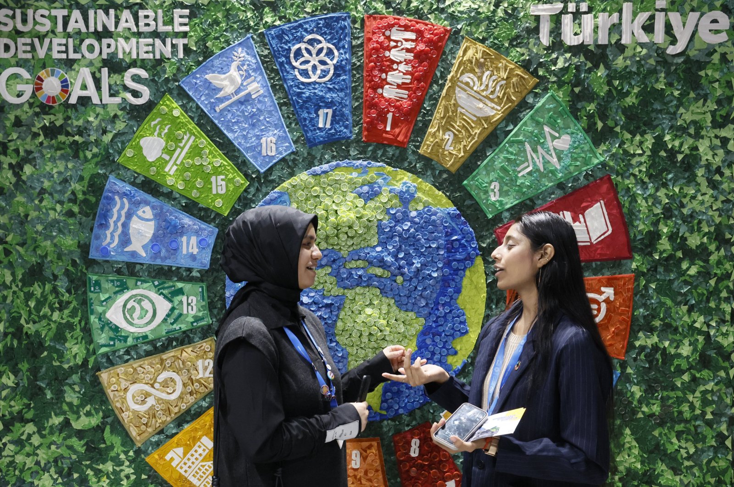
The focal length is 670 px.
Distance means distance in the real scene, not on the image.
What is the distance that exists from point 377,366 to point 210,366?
595 mm

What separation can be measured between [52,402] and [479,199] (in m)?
1.53

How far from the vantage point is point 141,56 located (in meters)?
2.16

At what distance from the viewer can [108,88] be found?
216cm

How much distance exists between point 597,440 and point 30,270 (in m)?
1.78

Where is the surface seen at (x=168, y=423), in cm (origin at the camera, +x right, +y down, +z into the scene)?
(-64, 58, 215)

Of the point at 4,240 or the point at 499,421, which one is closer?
the point at 499,421

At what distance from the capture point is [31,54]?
85.3 inches

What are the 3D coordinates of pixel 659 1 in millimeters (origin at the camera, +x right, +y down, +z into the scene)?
(916, -758, 2096)

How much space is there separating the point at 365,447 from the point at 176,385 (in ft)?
2.10

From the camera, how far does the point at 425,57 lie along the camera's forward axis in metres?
2.14

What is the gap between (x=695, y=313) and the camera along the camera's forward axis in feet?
6.95

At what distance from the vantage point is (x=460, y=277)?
7.06ft

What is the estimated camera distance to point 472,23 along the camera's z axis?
2.13m

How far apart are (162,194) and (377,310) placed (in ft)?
2.59

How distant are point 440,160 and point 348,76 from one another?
1.32ft

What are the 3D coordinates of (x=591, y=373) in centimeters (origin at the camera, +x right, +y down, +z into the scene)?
(50, 29, 151)

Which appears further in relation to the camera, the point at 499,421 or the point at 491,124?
the point at 491,124

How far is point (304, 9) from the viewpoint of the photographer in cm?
214

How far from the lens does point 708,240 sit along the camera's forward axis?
2.12 meters

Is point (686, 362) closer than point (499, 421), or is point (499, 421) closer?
point (499, 421)

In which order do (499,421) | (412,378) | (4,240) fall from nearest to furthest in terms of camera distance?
(499,421), (412,378), (4,240)

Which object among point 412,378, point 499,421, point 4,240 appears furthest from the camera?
point 4,240
